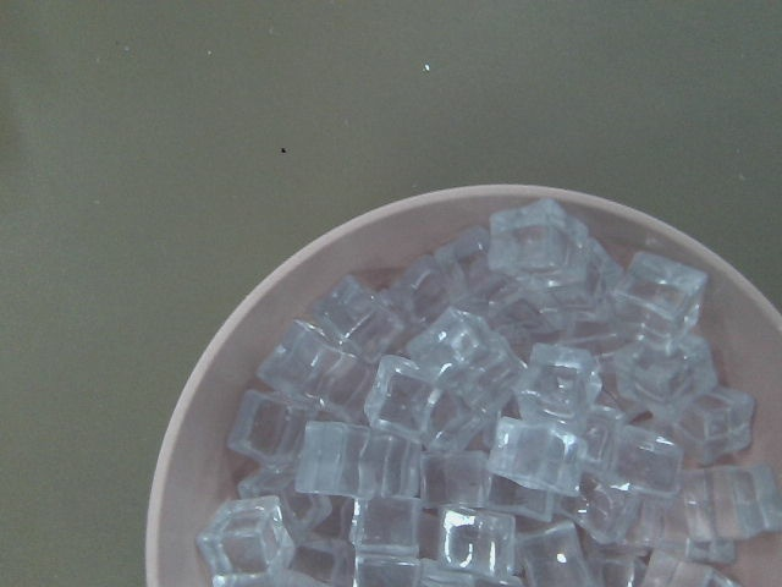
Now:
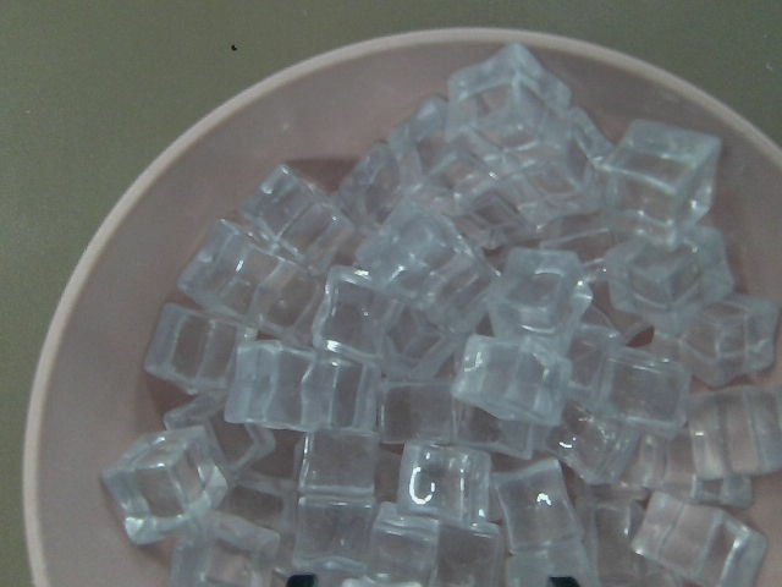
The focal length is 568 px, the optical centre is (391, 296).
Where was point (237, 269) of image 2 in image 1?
[309, 361]
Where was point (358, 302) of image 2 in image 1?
[409, 390]
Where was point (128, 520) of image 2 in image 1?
[215, 578]
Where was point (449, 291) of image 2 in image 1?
[483, 381]
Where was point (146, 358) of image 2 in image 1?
[228, 436]
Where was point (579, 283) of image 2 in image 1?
[592, 373]
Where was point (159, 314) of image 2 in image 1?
[240, 399]
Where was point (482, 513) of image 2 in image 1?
[509, 568]
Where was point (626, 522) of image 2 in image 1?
[630, 576]
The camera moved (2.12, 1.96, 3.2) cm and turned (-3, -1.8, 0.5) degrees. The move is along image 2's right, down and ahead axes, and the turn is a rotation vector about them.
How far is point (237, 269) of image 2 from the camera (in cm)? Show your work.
Same point in image 1: (309, 361)
Lens distortion: small
With the camera's turn undone = (309, 361) rotated by (3, 1.8, -0.5) degrees = (328, 331)
Parallax in x = 328 - 237 = 91 px
Pixels from centre = 328 - 391 = -63 px
Depth = (focal length × move right - pixels from centre × move ahead) / parallax = (568 × 2.12 - (-63) × 3.2) / 91 = (1204.16 - (-201.6)) / 91 = 1405.76 / 91 = 15.4 cm
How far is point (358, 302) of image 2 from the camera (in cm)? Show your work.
Same point in image 1: (409, 390)
Lens distortion: small
With the camera's turn undone = (409, 390) rotated by (3, 1.8, -0.5) degrees = (427, 360)
Parallax in x = 427 - 358 = 69 px
Pixels from centre = 427 - 391 = 36 px
Depth = (focal length × move right - pixels from centre × move ahead) / parallax = (568 × 2.12 - 36 × 3.2) / 69 = (1204.16 - 115.2) / 69 = 1088.96 / 69 = 15.8 cm
